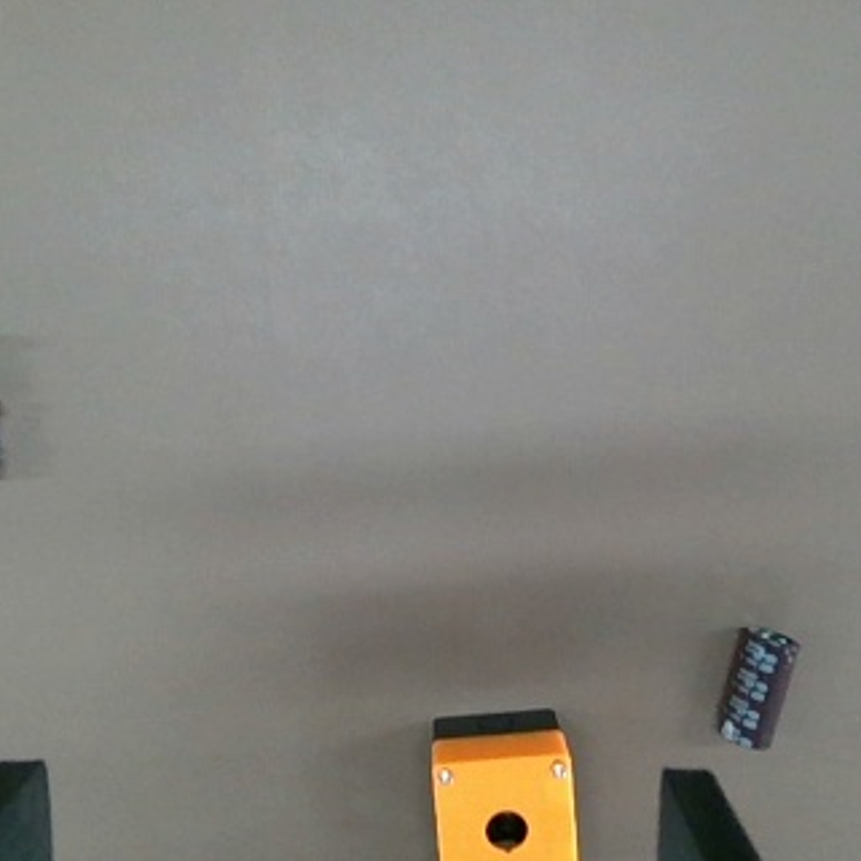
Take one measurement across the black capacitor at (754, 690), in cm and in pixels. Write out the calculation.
True size ~ 6.6 cm
Endpoints: (738, 743), (773, 630)
Apparent size = sqrt((773 - 738)**2 + (743 - 630)**2) = 118 px
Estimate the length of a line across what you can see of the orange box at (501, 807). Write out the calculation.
True size ~ 7.1 cm
Endpoints: (435, 812), (571, 803)
Apparent size = sqrt((571 - 435)**2 + (812 - 803)**2) = 136 px
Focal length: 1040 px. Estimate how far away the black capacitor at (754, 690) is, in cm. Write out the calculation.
Distance from the camera = focal length * true size / apparent size = 1040 * 6.6 / 118 = 58.2 cm
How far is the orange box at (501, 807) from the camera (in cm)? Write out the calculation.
Distance from the camera = focal length * true size / apparent size = 1040 * 7.1 / 136 = 54.3 cm
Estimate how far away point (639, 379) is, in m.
0.575
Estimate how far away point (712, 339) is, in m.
0.573
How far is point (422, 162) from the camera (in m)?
0.561
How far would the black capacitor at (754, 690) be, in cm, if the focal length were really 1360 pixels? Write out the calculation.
Distance from the camera = focal length * true size / apparent size = 1360 * 6.6 / 118 = 76.1 cm
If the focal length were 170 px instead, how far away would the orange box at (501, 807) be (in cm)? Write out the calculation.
Distance from the camera = focal length * true size / apparent size = 170 * 7.1 / 136 = 8.9 cm
